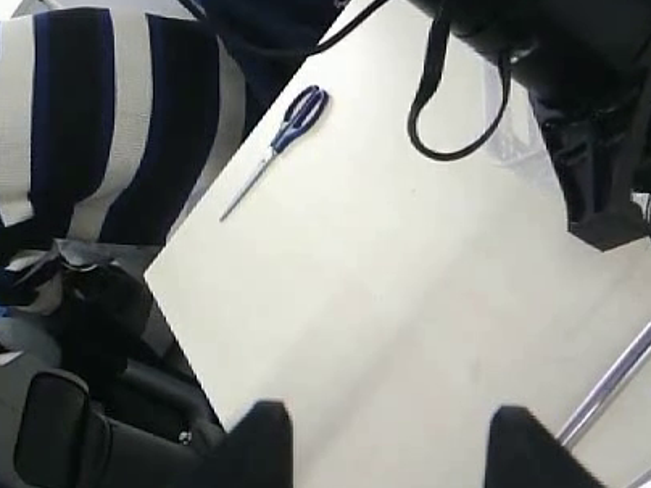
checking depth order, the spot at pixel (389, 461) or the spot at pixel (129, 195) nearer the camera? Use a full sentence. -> Between the spot at pixel (389, 461) and the spot at pixel (129, 195), the one that comes first in depth is the spot at pixel (389, 461).
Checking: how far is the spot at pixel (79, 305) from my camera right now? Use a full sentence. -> The z-distance from the camera to the spot at pixel (79, 305) is 150.8 centimeters.
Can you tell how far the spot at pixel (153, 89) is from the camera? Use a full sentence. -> Along the camera's viewing axis, the spot at pixel (153, 89) is 118.4 centimeters out.
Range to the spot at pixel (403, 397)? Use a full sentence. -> The depth at the spot at pixel (403, 397) is 51.9 centimeters.
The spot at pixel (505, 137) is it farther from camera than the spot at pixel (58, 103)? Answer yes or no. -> no
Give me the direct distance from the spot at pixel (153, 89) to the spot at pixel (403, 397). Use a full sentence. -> The direct distance between the spot at pixel (153, 89) and the spot at pixel (403, 397) works out to 80.0 centimeters.
